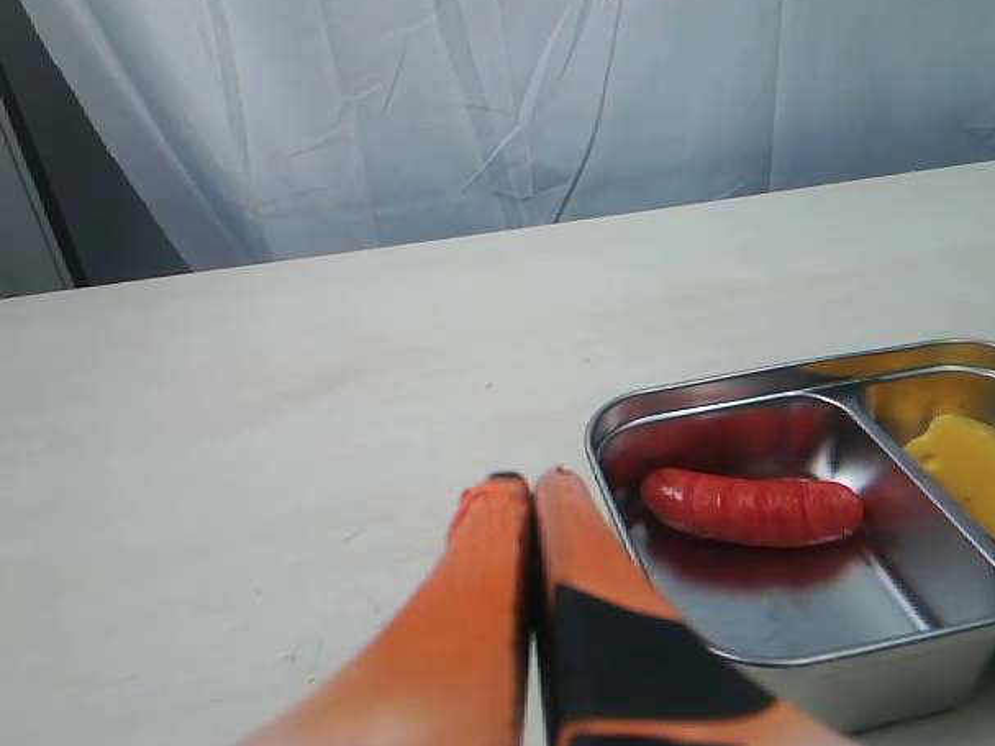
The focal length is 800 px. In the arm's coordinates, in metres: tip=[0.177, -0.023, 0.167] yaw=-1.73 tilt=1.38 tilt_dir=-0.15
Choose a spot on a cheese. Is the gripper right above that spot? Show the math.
Cheese: at (992, 471)
Where the gripper would land: below the image
Gap right in the image: about 0.188 m
Gap up in the image: about 0.170 m
Image right, in the arm's axes = (cos(yaw), sin(yaw)) = (cos(-1.73), sin(-1.73)) = (-0.159, -0.987)
Image up, in the arm's axes = (-sin(yaw), cos(yaw)) = (0.987, -0.159)
Move = gap right * image right + gap up * image up = 0.188 * (-0.159, -0.987) + 0.170 * (0.987, -0.159) = (0.138, -0.213) m
New position = tip + move = (0.177, -0.023) + (0.138, -0.213) = (0.315, -0.236) m
Length of the move = sqrt(0.138^2 + (-0.213)^2) = 0.254 m
Lined up (within 0.02 m)? 0.254 >= 0.02, so no
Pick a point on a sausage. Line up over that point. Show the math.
Sausage: at (763, 512)
Where the gripper would land: below the image
Gap right in the image: about 0.097 m
Gap up in the image: about 0.168 m
Image right, in the arm's axes = (cos(yaw), sin(yaw)) = (cos(-1.73), sin(-1.73)) = (-0.159, -0.987)
Image up, in the arm's axes = (-sin(yaw), cos(yaw)) = (0.987, -0.159)
Move = gap right * image right + gap up * image up = 0.097 * (-0.159, -0.987) + 0.168 * (0.987, -0.159) = (0.150, -0.122) m
New position = tip + move = (0.177, -0.023) + (0.150, -0.122) = (0.327, -0.145) m
Length of the move = sqrt(0.150^2 + (-0.122)^2) = 0.193 m
Lined up already (within 0.02 m)? 0.193 >= 0.02, so no
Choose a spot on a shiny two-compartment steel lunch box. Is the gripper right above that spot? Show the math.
Shiny two-compartment steel lunch box: at (941, 600)
Where the gripper would land: below the image
Gap right in the image: about 0.154 m
Gap up in the image: about 0.125 m
Image right, in the arm's axes = (cos(yaw), sin(yaw)) = (cos(-1.73), sin(-1.73)) = (-0.159, -0.987)
Image up, in the arm's axes = (-sin(yaw), cos(yaw)) = (0.987, -0.159)
Move = gap right * image right + gap up * image up = 0.154 * (-0.159, -0.987) + 0.125 * (0.987, -0.159) = (0.099, -0.172) m
New position = tip + move = (0.177, -0.023) + (0.099, -0.172) = (0.276, -0.195) m
Length of the move = sqrt(0.099^2 + (-0.172)^2) = 0.198 m
Lined up (within 0.02 m)? 0.198 >= 0.02, so no
